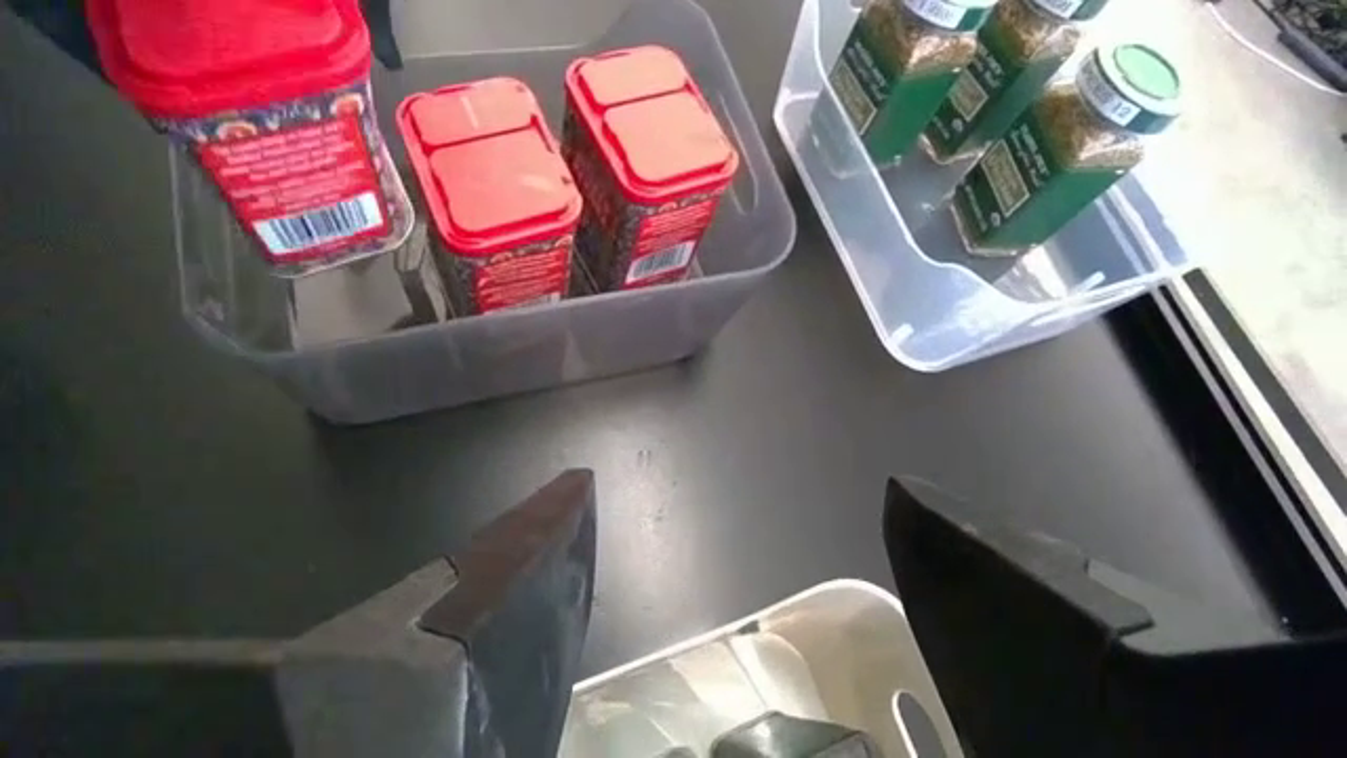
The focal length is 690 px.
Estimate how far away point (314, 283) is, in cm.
29.5
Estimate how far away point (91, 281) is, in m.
0.280
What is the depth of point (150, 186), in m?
0.301
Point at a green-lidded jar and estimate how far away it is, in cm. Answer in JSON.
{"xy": [1068, 148], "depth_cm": 30.5}
